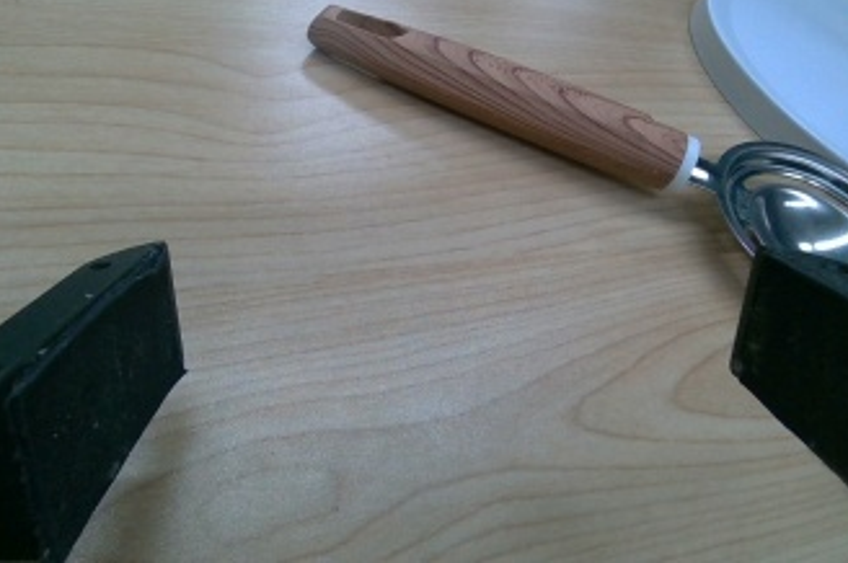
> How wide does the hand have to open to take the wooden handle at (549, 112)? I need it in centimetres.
1.8 centimetres
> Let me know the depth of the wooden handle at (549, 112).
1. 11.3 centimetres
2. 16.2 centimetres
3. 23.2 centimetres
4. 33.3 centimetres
2
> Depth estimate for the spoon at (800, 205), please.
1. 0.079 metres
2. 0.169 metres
2
